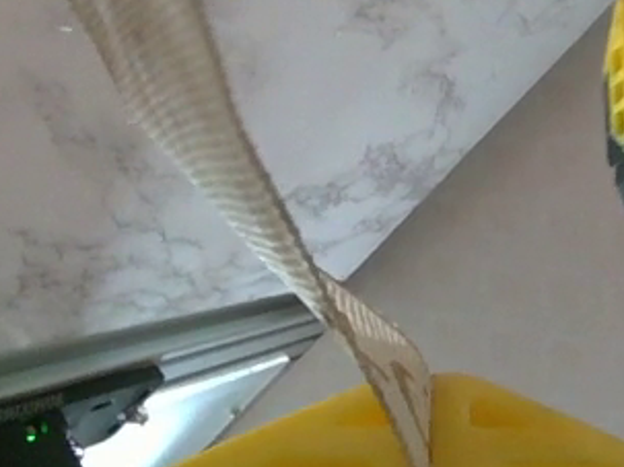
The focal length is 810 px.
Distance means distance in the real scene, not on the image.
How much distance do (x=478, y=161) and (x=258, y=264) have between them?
0.704ft

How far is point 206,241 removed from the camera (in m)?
0.421

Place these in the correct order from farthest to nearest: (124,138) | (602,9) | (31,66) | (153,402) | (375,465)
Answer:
(153,402)
(602,9)
(124,138)
(31,66)
(375,465)

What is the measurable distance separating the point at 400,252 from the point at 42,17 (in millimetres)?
456

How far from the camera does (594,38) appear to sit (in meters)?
0.543

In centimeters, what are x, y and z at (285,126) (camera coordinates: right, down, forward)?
(-1.2, -4.9, 37.1)

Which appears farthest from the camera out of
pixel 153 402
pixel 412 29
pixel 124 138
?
pixel 153 402

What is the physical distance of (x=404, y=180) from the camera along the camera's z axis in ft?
1.745

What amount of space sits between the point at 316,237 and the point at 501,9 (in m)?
0.187

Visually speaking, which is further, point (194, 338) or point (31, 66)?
point (194, 338)

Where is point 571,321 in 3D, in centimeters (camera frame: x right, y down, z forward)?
(19.3, 6.6, 58.7)

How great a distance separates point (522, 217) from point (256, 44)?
34.8cm

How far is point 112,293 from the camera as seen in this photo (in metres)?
0.404

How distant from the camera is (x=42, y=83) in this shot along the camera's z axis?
0.839ft

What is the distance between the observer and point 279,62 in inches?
12.80

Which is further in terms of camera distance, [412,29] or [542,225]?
[542,225]

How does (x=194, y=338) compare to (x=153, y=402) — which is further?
(x=153, y=402)

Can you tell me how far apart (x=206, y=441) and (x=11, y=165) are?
1.764 ft

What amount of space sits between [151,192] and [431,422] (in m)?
0.282

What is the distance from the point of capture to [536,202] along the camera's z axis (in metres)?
0.590

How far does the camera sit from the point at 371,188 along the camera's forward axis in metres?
0.504

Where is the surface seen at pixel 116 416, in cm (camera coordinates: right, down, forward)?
(-11.6, 11.0, 51.9)

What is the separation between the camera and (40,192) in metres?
0.301
